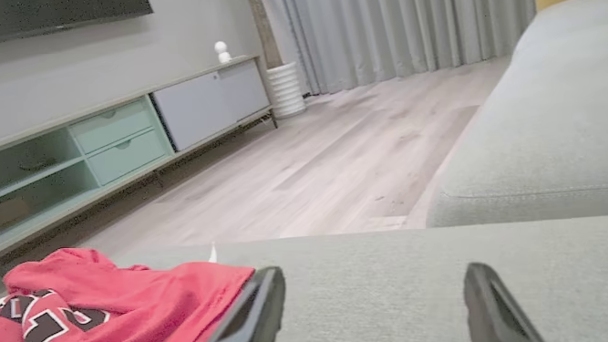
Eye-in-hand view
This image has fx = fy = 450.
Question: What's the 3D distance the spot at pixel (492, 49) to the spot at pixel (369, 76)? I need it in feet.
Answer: About 3.4 ft apart.

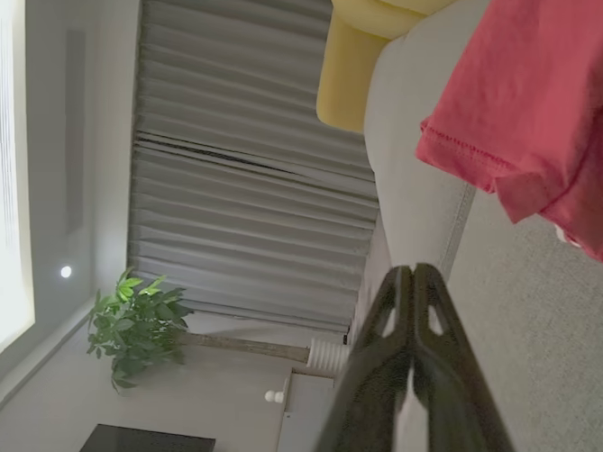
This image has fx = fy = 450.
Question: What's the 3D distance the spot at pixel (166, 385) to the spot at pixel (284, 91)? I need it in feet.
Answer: About 7.8 ft apart.

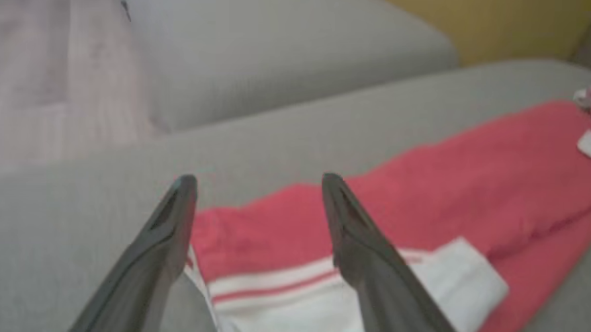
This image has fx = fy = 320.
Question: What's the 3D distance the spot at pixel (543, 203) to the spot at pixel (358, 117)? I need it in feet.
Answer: About 0.6 ft apart.

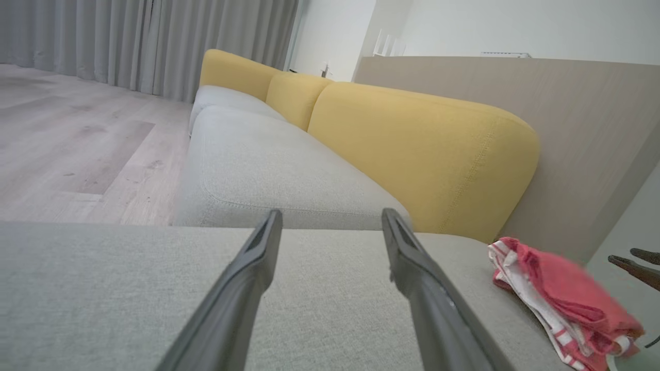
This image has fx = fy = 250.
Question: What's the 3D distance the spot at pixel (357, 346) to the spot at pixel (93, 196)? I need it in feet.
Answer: About 3.6 ft apart.

